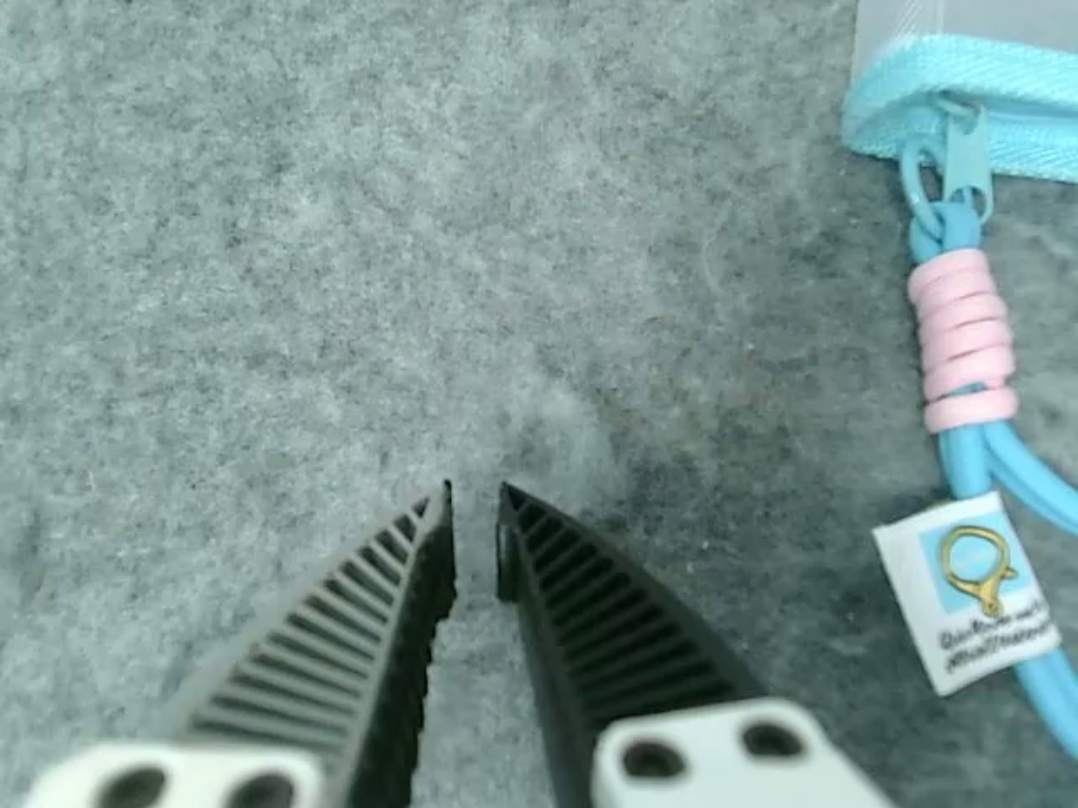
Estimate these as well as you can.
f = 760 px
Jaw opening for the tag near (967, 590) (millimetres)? 22
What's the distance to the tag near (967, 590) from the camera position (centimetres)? 12.6
